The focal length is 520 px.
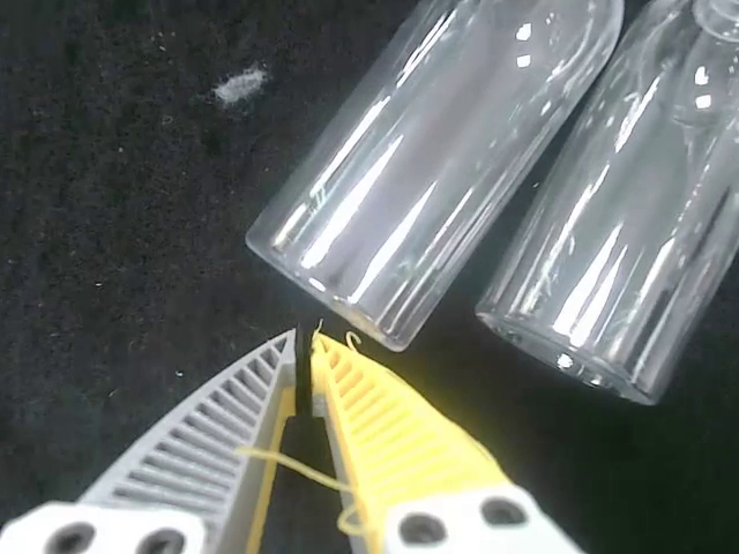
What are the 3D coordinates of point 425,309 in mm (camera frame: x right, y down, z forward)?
(18, 10, 132)

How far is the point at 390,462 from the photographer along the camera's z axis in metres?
0.091

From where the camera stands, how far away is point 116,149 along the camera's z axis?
137 mm

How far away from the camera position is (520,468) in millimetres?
134

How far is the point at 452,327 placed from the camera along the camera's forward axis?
0.136m

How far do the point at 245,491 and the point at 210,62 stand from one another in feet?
0.351

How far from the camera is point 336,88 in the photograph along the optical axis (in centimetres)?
13.9

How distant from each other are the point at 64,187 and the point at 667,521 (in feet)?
0.581

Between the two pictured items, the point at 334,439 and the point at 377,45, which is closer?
the point at 334,439

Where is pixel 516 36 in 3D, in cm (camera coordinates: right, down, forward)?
(3.9, -5.7, 12.8)

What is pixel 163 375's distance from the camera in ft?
0.437

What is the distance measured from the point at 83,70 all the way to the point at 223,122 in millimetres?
39

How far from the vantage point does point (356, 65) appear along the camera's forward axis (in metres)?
0.140

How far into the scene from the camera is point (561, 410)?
0.445 ft

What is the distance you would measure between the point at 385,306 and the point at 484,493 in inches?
2.25

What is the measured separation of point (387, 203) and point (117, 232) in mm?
70

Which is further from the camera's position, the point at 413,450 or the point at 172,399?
the point at 172,399

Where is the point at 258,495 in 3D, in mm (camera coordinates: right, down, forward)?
(-17, 40, 93)

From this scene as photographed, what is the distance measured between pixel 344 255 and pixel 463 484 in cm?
6.1

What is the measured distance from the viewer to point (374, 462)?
0.301ft

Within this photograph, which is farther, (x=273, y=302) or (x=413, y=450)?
(x=273, y=302)
